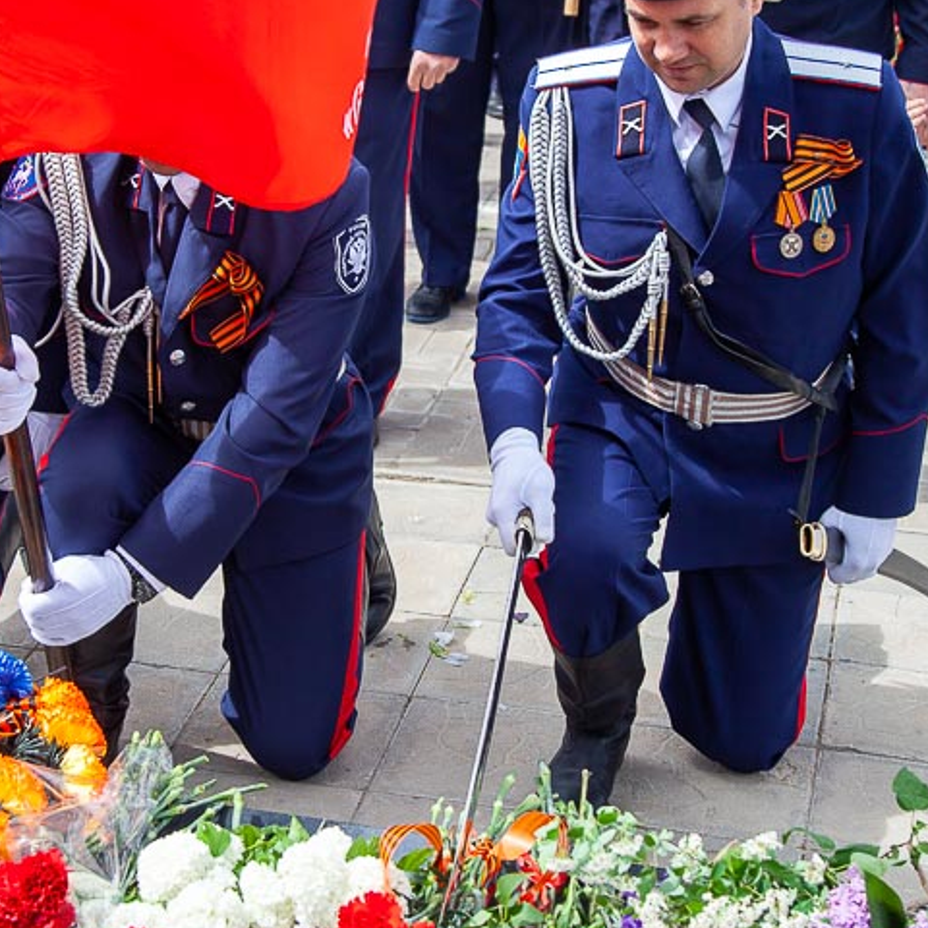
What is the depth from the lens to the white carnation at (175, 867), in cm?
284.8
